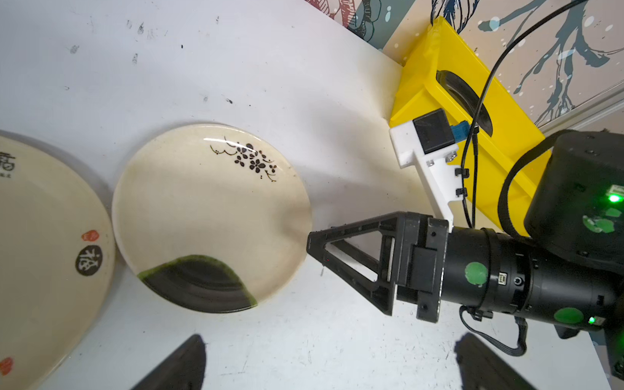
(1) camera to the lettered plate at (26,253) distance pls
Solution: 0.166 metres
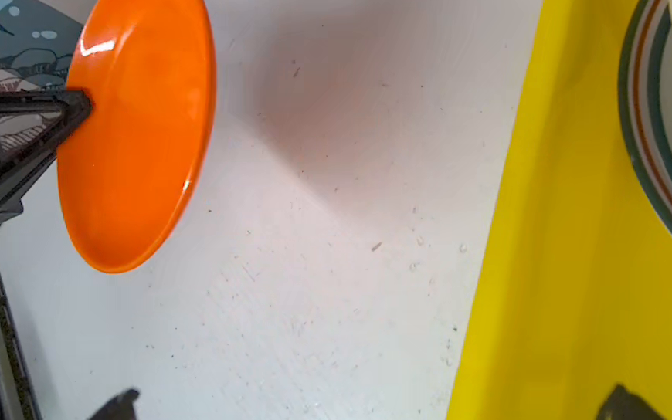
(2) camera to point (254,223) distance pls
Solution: 0.394 metres
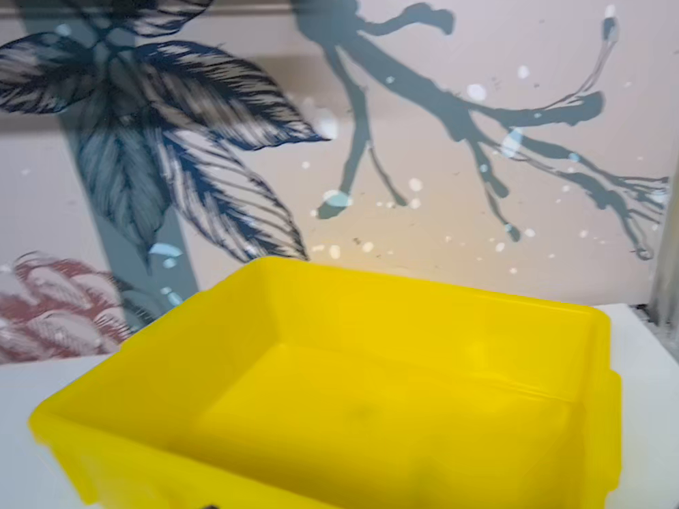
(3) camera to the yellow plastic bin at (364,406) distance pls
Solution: 0.436 metres
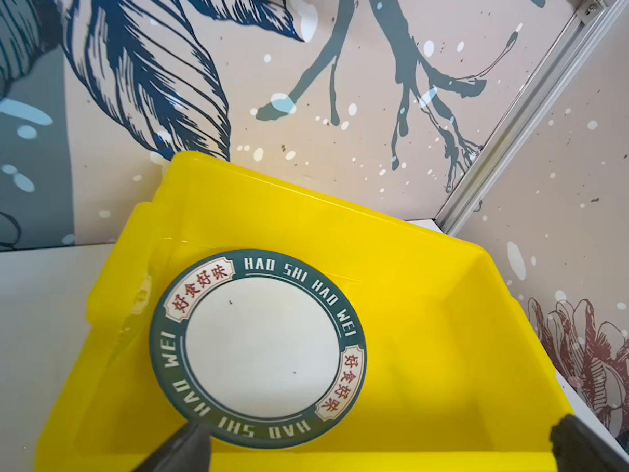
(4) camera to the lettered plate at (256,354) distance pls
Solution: 0.312 metres
